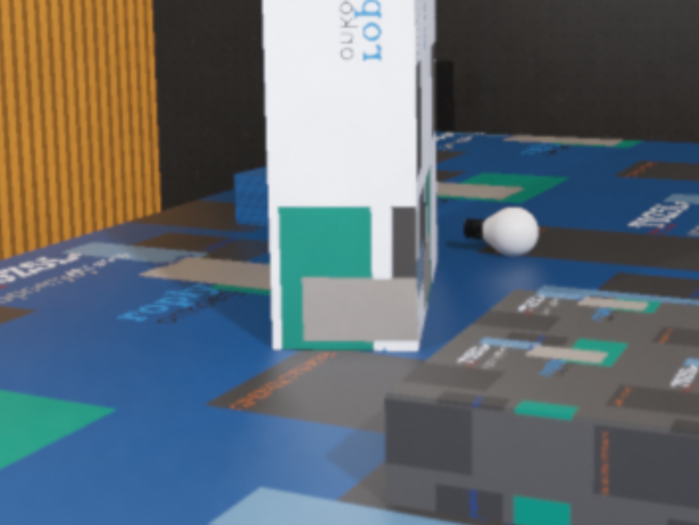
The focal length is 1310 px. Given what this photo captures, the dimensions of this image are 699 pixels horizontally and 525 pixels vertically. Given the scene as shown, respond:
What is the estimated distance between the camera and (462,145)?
3.789ft

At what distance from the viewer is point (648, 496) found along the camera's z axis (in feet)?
1.20

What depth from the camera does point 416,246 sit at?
1.777 ft

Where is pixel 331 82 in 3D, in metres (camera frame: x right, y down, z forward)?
(-0.007, -0.073, 0.529)

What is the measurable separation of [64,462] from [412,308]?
16.9cm

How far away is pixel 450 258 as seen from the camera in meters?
0.72

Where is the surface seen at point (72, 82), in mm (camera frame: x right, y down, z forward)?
(-271, -176, 1273)

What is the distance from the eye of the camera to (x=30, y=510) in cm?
40.1

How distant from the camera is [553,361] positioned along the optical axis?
1.380 ft

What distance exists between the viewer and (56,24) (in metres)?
1.24

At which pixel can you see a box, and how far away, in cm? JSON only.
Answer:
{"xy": [349, 94], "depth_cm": 53.0}

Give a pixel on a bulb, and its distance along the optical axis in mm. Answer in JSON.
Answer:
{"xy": [505, 230], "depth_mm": 709}

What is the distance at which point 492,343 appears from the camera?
0.44 meters
